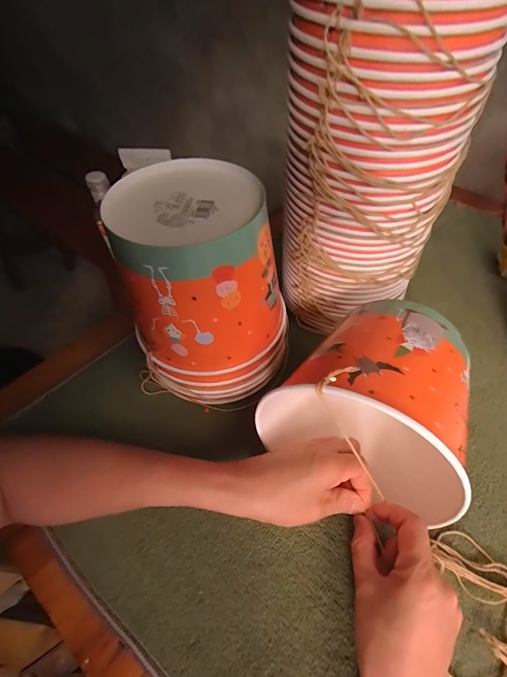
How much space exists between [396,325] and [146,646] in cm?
31.8

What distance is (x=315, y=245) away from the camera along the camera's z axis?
36.0cm

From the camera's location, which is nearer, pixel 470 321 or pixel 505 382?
pixel 505 382

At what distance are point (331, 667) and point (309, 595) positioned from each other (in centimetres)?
4.8

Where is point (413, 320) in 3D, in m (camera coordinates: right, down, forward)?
(0.131, -0.013, 0.273)

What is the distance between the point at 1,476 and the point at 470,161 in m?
0.789

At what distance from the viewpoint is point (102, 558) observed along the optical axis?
0.289m

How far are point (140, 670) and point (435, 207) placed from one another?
1.538 ft

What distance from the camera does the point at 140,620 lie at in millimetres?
258

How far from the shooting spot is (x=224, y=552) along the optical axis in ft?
0.939

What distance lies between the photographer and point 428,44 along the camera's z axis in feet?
0.755

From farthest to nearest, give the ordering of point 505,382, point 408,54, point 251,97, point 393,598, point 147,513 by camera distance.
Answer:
point 251,97
point 505,382
point 147,513
point 408,54
point 393,598

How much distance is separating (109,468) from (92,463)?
0.049 feet

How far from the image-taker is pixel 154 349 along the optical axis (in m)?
0.342

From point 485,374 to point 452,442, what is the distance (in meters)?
0.236

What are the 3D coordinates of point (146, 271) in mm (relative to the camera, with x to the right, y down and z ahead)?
(-80, -48, 274)

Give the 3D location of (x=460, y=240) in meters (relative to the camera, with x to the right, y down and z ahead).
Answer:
(0.331, -0.152, 0.544)

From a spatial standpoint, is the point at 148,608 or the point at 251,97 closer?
the point at 148,608

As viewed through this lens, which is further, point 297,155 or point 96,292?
point 96,292

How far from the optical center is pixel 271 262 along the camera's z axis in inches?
12.48

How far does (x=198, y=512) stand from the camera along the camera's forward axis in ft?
1.016

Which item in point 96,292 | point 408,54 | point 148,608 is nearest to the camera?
point 408,54

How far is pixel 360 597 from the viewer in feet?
0.740
